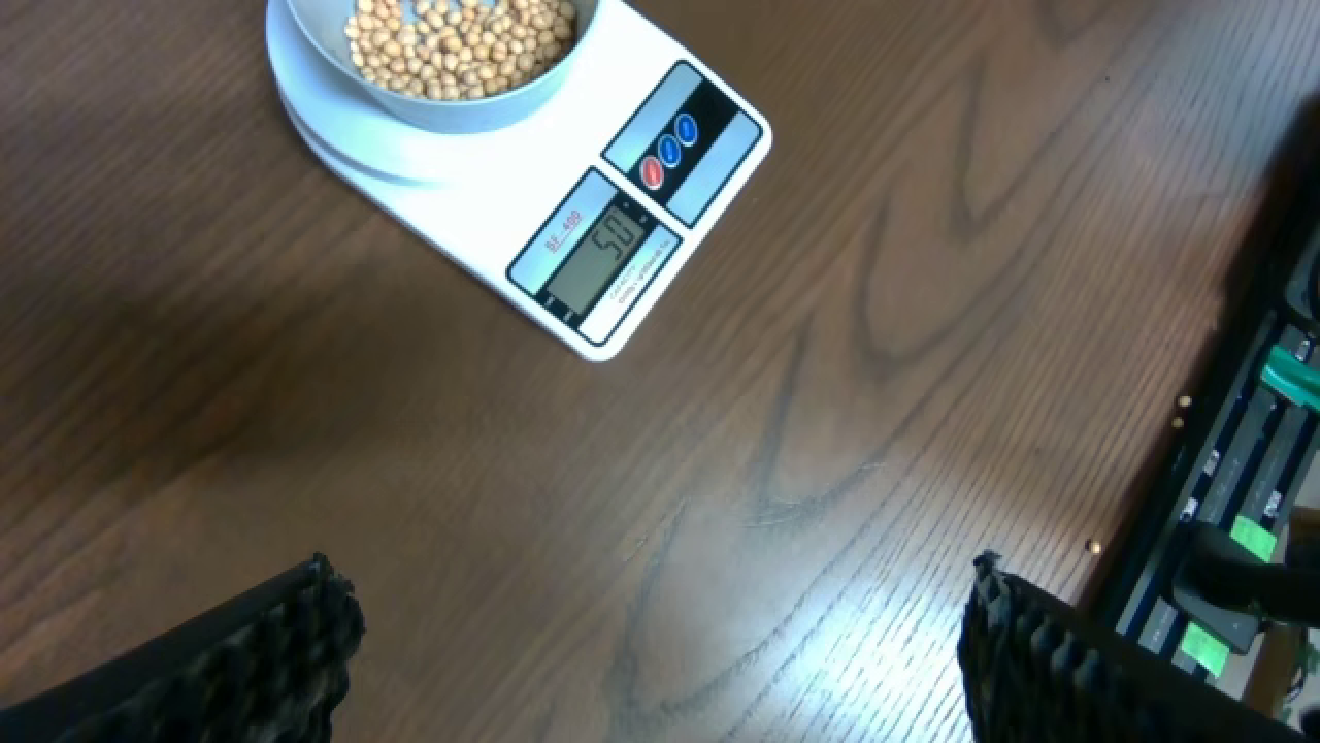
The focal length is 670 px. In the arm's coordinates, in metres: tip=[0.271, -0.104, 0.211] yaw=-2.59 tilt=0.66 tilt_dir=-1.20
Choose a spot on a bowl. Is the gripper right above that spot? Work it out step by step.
Bowl: at (450, 116)
Spot straight below the gripper: (596, 534)
Error right in the image ~ -0.064 m
Error up in the image ~ 0.161 m
Image right, in the arm's axes = (cos(yaw), sin(yaw)) = (cos(-2.59), sin(-2.59)) = (-0.852, -0.524)
Image up, in the arm's axes = (-sin(yaw), cos(yaw)) = (0.524, -0.852)
Move = error right * image right + error up * image up = -0.064 * (-0.852, -0.524) + 0.161 * (0.524, -0.852) = (0.139, -0.104) m
New position = tip + move = (0.271, -0.104) + (0.139, -0.104) = (0.410, -0.208) m
Distance to move = sqrt(0.139**2 + (-0.104)**2) = 0.174 m
Lined up (within 0.02 m)? 0.174 >= 0.02, so no
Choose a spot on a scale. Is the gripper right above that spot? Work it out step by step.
Scale: at (570, 203)
Spot straight below the gripper: (596, 534)
Error right in the image ~ -0.018 m
Error up in the image ~ 0.150 m
Image right, in the arm's axes = (cos(yaw), sin(yaw)) = (cos(-2.59), sin(-2.59)) = (-0.852, -0.524)
Image up, in the arm's axes = (-sin(yaw), cos(yaw)) = (0.524, -0.852)
Move = error right * image right + error up * image up = -0.018 * (-0.852, -0.524) + 0.150 * (0.524, -0.852) = (0.094, -0.118) m
New position = tip + move = (0.271, -0.104) + (0.094, -0.118) = (0.365, -0.222) m
Distance to move = sqrt(0.094**2 + (-0.118)**2) = 0.151 m
Lined up (within 0.02 m)? 0.151 >= 0.02, so no
